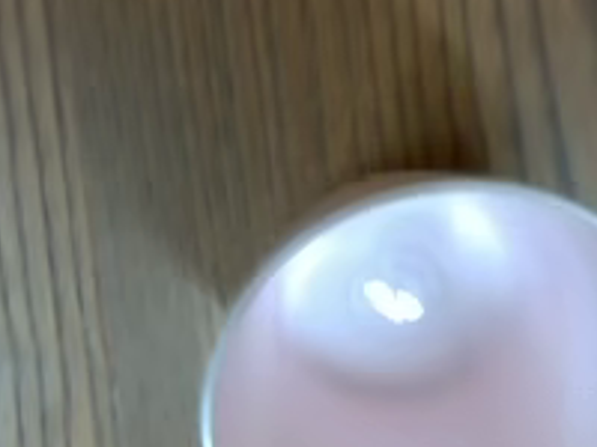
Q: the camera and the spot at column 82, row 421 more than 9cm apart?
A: yes
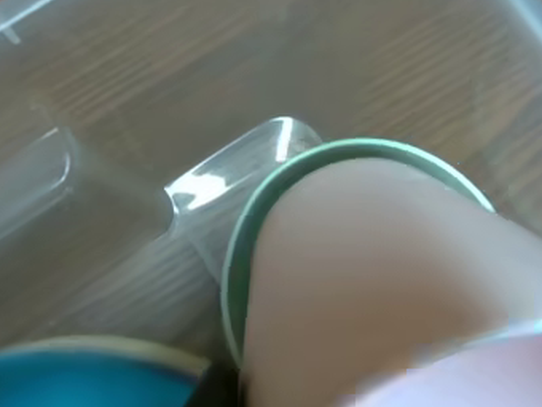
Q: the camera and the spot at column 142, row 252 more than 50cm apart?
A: no
